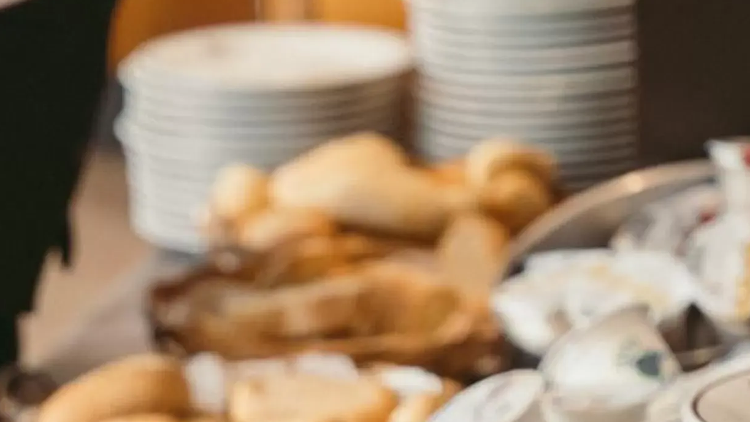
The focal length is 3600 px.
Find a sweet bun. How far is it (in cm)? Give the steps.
Location: (367, 188)
Endpoints: (279, 168), (459, 208)
Size in pixels = √((459 - 279)² + (208 - 168)²) = 184 px
True size ≈ 12.7 cm
Depth = focal length · true size / size in pixels = 3600 · 12.7 / 184 = 248.5 cm
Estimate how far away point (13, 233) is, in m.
2.269
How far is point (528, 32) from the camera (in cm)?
268.5
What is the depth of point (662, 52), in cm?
241.9
